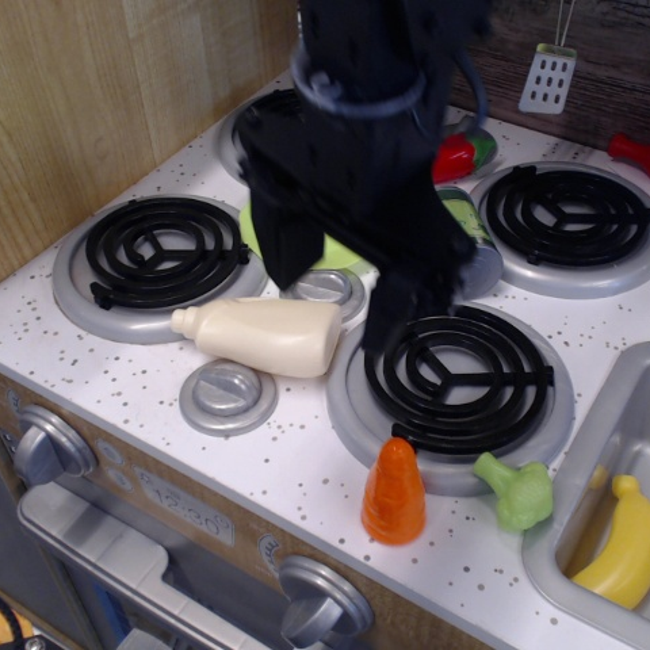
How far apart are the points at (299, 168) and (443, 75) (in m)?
0.057
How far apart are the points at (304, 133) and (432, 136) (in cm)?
4.8
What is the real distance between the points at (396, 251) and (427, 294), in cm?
1.9
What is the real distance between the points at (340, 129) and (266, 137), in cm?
4.9
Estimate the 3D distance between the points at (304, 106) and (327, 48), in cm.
2.6
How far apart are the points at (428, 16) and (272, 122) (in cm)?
9.4
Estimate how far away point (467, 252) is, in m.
0.268
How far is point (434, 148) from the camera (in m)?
0.296
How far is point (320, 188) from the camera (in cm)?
28.1
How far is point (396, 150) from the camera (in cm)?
27.1
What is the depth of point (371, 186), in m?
0.271
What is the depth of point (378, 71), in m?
0.235
